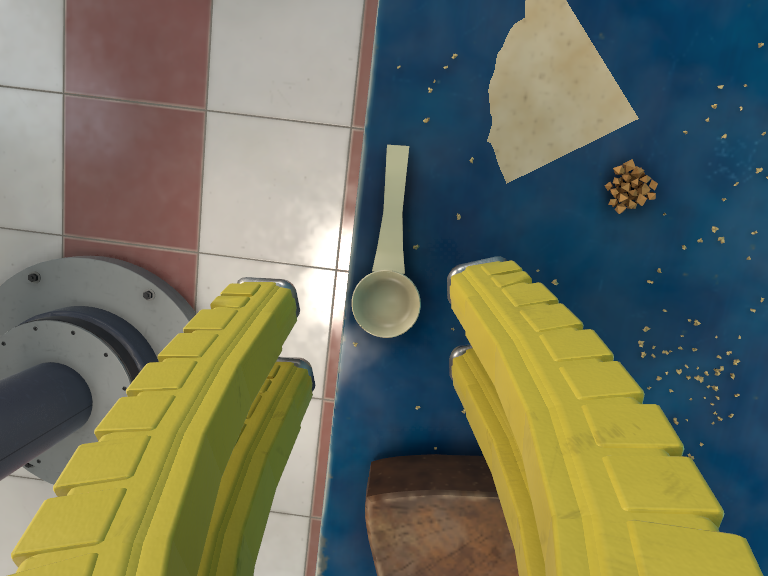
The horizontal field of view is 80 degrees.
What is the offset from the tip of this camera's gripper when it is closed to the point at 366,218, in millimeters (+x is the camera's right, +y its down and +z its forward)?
(-6, -48, 68)

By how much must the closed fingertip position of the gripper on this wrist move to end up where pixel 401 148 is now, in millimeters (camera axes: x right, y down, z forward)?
(10, -79, 60)

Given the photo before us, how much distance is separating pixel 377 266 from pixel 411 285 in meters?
0.018

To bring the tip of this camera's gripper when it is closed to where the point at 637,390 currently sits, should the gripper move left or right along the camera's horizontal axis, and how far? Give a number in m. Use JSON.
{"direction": "right", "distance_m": 0.048}

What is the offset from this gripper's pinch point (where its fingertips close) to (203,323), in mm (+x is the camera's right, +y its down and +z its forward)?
(-44, -7, -28)

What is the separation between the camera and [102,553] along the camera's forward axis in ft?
0.212

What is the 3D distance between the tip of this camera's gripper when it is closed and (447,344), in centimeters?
8.3

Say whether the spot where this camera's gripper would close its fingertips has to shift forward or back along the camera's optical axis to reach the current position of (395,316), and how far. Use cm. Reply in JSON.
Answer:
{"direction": "forward", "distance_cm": 7.4}

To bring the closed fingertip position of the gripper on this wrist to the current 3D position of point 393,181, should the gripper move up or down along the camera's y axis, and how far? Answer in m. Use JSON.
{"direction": "up", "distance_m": 0.064}

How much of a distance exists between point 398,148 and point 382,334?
86mm

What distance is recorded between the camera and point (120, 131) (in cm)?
95.1

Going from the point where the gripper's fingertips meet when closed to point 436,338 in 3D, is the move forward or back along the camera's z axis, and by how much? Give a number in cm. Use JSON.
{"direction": "forward", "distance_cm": 7.6}

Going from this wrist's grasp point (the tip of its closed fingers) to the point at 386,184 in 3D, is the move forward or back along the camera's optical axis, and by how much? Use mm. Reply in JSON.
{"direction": "forward", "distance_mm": 60}

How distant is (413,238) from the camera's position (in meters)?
0.214

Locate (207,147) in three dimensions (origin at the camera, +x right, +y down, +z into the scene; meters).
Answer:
(-0.366, -0.291, 0.948)

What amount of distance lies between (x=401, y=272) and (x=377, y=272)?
0.036 ft

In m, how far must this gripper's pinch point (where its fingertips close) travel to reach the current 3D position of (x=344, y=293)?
0.843

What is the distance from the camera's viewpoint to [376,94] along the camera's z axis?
20.5cm

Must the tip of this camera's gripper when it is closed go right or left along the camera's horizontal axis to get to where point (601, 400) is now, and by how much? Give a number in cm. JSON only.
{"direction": "right", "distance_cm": 4.1}

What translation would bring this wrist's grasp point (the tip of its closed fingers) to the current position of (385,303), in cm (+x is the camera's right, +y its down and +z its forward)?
(0.3, -0.8, 7.3)
